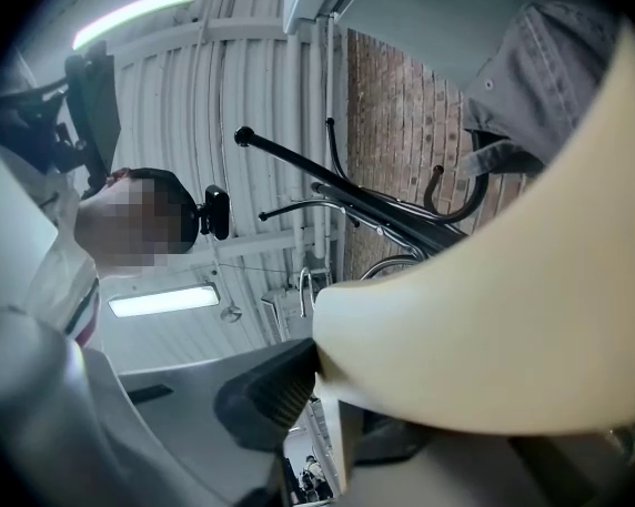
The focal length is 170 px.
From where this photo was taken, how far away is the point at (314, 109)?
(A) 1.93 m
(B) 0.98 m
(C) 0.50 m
B

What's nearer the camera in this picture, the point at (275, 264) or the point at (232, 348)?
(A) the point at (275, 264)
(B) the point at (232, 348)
A

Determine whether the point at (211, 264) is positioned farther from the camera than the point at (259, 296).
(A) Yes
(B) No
B

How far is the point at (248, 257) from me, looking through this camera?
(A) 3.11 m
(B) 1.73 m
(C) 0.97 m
B

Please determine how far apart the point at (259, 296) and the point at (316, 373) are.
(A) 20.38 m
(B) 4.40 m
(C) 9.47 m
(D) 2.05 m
D

